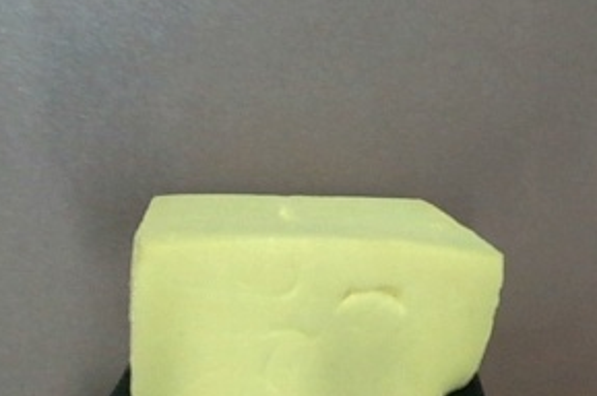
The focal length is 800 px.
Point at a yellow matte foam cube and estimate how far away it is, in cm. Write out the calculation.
Location: (304, 326)
Edge pixels: (133, 394), (443, 394)
Size in the image = 443 - 133 = 310 px
Actual size ≈ 5.1 cm
Depth = focal length × actual size / size in the image = 800 × 5.1 / 310 = 13.2 cm
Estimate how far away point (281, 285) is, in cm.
12.7
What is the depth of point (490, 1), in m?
0.20
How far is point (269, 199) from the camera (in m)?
0.16
